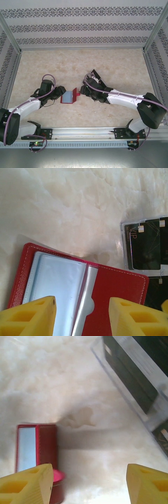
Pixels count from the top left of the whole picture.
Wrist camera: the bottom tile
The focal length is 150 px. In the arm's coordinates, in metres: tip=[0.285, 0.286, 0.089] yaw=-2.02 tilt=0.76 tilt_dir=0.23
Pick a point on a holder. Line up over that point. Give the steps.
Holder: at (36, 443)
Spot straight below the gripper: (127, 454)
Gap right in the picture ~ -0.097 m
Gap up in the picture ~ 0.011 m
Picture right, in the arm's axes = (cos(yaw), sin(yaw)) = (cos(-2.02), sin(-2.02)) = (-0.434, -0.901)
Picture up, in the arm's axes = (-sin(yaw), cos(yaw)) = (0.901, -0.434)
Move = gap right * picture right + gap up * picture up = -0.097 * (-0.434, -0.901) + 0.011 * (0.901, -0.434) = (0.052, 0.083) m
Goal = tip + move = (0.285, 0.286) + (0.052, 0.083) = (0.337, 0.369) m
Length of the move = sqrt(0.052**2 + 0.083**2) = 0.098 m
Lined up to begin with (within 0.02 m)? 0.098 >= 0.02, so no
